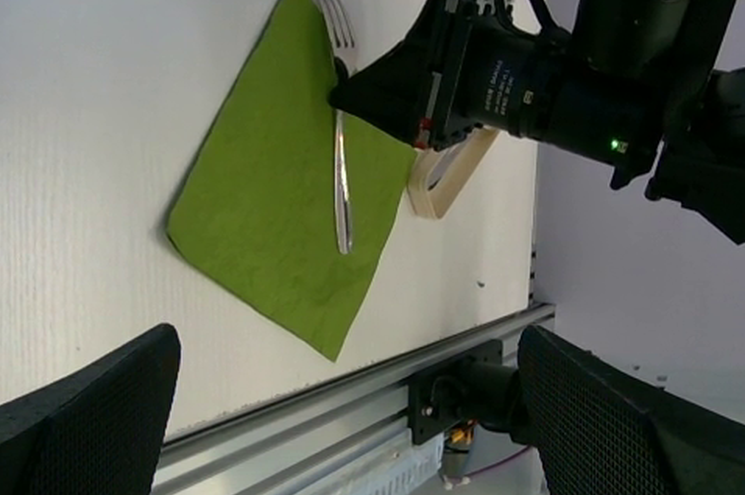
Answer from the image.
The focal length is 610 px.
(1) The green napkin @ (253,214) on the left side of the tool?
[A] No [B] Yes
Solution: B
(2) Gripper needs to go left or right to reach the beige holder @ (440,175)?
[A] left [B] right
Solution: B
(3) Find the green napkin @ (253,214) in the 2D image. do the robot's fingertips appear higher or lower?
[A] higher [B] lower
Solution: B
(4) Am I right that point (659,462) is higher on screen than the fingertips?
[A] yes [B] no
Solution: B
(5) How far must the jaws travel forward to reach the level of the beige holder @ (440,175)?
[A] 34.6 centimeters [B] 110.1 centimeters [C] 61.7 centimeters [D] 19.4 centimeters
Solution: A
